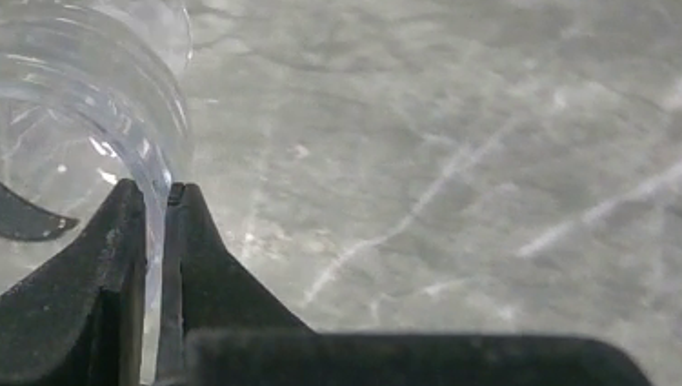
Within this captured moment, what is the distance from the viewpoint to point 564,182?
1.140 ft

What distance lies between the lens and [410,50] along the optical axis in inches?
14.10

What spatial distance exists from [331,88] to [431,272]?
0.093 m

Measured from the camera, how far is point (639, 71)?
333 millimetres

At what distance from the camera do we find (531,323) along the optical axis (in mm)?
360

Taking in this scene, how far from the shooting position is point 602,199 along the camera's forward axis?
0.345 meters

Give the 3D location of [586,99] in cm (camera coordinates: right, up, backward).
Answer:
(9.7, 3.9, -34.1)

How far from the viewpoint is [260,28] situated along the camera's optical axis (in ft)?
1.237

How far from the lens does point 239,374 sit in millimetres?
33

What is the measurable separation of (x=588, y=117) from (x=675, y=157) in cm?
3.4

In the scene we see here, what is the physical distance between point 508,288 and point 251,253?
0.391 feet

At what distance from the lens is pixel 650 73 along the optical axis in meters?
0.332

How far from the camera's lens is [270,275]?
0.394 meters

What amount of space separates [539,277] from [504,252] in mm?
17

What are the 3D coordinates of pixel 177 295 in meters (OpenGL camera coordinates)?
(-0.019, -0.012, -0.093)

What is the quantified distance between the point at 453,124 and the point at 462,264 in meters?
0.061

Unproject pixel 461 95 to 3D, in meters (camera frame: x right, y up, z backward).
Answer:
(0.050, 0.043, -0.355)

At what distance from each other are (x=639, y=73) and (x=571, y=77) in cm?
2.4
